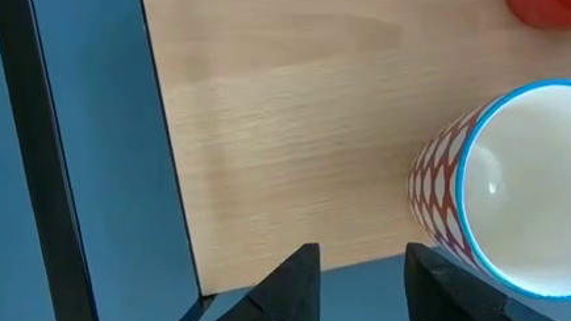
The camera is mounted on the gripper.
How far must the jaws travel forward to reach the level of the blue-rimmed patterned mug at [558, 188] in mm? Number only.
85
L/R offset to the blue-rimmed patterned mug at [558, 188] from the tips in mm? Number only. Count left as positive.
-92
